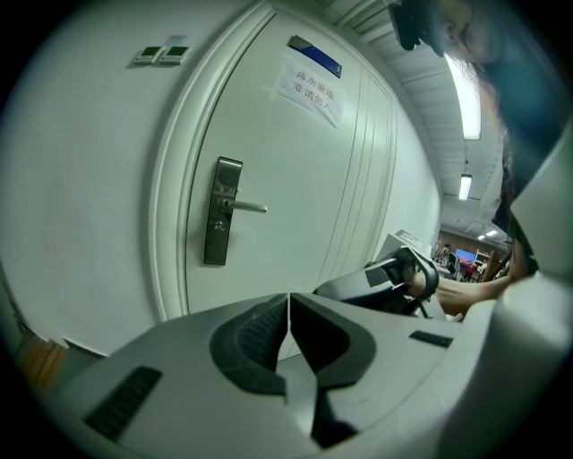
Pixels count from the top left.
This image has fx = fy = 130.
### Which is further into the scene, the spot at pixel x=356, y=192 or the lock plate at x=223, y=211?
The spot at pixel x=356, y=192 is the more distant one.

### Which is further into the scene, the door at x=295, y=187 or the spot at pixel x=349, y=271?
The spot at pixel x=349, y=271 is the more distant one.

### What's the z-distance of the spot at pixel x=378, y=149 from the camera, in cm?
Around 61.2 cm.

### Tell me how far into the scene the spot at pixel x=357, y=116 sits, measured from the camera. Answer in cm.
Estimated at 50.8 cm.

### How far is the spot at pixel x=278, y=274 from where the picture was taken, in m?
That's 0.516 m.

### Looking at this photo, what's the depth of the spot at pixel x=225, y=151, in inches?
Looks like 13.4 in.

